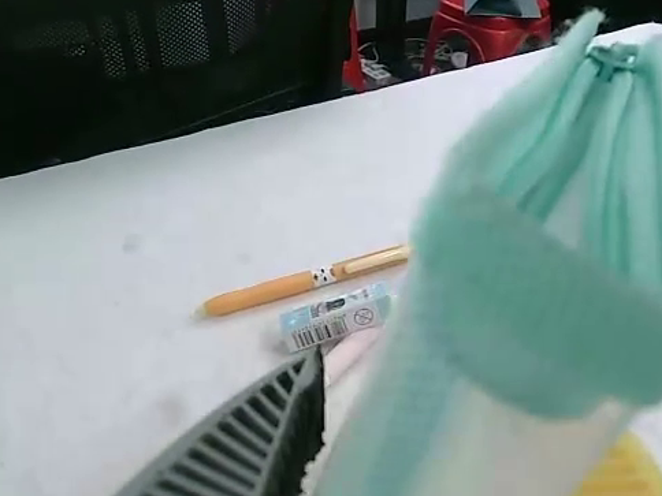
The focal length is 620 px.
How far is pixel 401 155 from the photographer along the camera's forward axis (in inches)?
18.59

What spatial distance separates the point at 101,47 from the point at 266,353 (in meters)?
0.375

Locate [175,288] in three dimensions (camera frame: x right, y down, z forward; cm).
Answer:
(-9.0, 2.4, 36.6)

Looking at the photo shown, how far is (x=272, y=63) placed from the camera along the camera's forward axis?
0.660 metres

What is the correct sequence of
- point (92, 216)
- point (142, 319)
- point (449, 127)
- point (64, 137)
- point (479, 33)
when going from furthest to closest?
point (479, 33), point (64, 137), point (449, 127), point (92, 216), point (142, 319)

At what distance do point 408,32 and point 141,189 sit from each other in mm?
1947

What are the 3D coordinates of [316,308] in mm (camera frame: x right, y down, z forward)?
(-7, 31, 320)

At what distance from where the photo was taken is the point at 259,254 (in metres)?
0.387

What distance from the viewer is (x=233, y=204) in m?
0.427

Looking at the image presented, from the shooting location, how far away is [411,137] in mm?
493

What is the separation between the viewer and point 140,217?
419mm

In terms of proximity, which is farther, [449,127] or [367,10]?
[367,10]

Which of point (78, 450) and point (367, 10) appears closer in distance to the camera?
point (78, 450)

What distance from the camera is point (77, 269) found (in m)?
0.381

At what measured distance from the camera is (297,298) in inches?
14.06

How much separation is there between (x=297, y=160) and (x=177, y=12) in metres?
0.207

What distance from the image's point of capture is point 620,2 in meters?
1.595

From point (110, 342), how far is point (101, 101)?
345 mm

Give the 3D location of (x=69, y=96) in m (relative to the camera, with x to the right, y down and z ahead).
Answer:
(-0.244, -0.142, 0.590)

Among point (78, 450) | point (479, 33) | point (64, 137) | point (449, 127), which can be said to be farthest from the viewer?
point (479, 33)

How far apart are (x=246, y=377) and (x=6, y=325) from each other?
140mm

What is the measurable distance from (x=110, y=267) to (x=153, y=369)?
0.297 ft

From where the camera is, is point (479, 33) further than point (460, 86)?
Yes
